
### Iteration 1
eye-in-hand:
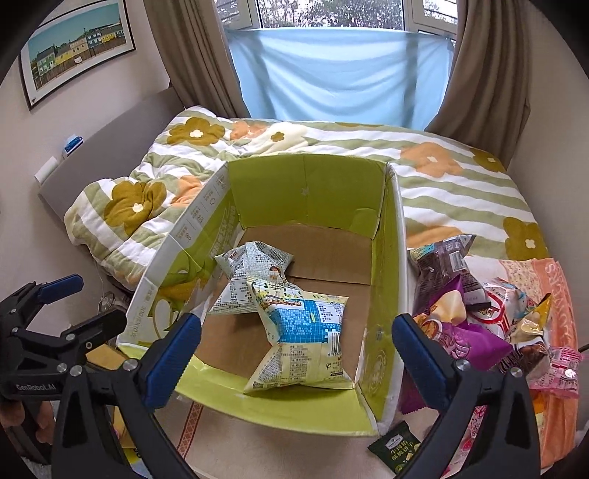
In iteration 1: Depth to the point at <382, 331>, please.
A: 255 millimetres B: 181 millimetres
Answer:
B
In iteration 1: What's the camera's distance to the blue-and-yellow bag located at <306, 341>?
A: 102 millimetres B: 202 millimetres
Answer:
B

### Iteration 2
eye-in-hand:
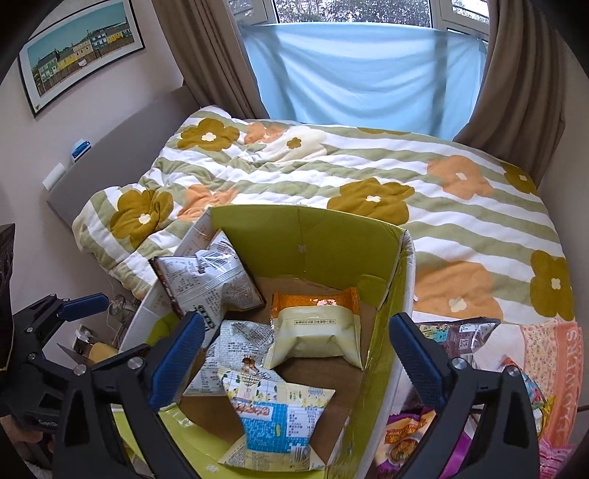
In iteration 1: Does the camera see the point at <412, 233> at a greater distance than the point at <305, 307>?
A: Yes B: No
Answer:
A

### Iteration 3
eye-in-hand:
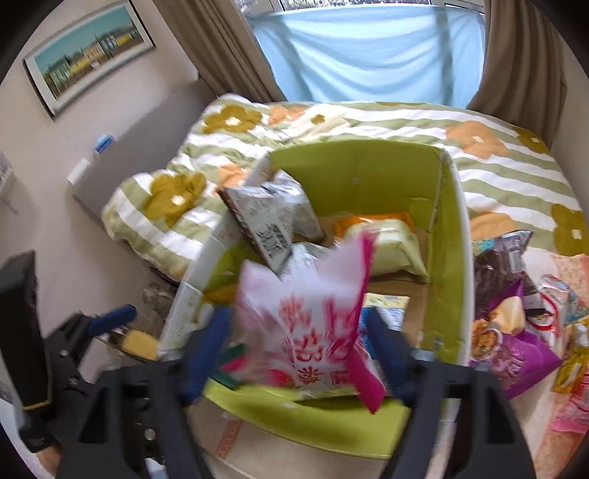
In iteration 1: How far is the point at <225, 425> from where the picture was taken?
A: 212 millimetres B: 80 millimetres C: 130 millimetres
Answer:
A

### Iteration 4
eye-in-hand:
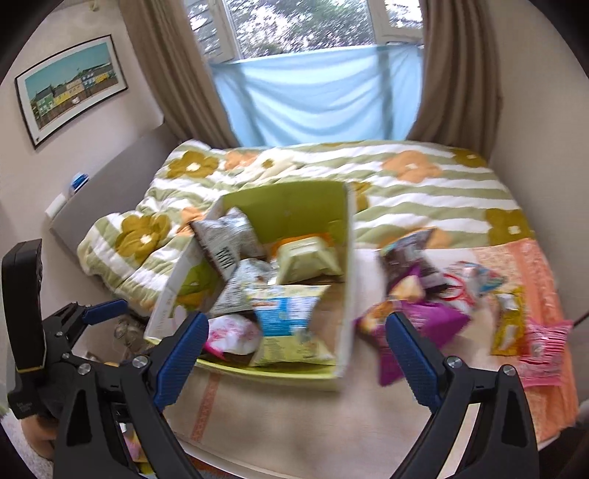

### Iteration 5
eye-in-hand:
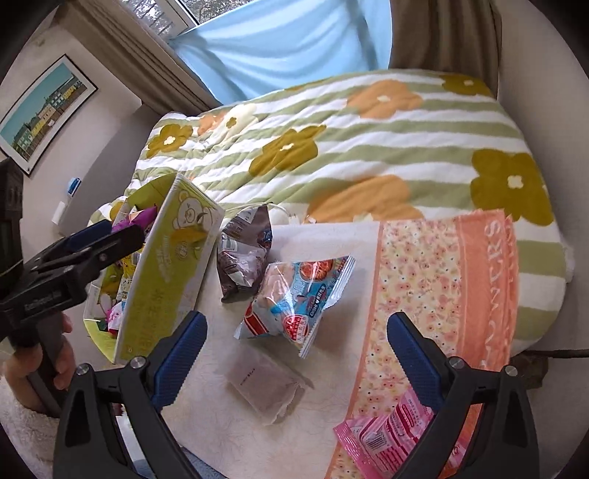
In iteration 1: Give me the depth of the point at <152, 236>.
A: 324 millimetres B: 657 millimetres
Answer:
B
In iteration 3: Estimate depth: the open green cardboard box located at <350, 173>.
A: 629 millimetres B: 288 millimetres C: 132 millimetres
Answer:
B
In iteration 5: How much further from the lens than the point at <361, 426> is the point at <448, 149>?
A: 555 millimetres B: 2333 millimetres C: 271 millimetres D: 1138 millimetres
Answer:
C
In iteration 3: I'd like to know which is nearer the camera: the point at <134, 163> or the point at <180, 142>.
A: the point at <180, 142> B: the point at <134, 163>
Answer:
B
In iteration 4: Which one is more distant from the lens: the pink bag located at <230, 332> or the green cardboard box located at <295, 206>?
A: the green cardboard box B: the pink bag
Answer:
A
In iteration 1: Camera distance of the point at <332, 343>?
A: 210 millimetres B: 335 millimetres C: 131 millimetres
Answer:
A
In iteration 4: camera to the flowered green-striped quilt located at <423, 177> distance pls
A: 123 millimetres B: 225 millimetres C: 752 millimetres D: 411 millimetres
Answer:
C
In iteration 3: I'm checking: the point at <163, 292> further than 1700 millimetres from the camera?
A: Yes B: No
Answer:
B
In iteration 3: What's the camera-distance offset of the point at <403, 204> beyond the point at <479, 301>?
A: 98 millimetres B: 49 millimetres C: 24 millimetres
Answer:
A
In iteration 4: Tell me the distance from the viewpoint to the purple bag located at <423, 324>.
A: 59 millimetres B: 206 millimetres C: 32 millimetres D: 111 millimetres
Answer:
B
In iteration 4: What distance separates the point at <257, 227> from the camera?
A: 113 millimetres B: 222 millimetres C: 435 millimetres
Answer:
C
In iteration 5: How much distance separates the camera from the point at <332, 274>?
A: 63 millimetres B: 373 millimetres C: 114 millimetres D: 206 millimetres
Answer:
D
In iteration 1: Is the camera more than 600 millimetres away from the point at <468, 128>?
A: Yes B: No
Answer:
A
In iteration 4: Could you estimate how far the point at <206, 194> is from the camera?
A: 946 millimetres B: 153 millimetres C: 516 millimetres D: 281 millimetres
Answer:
A
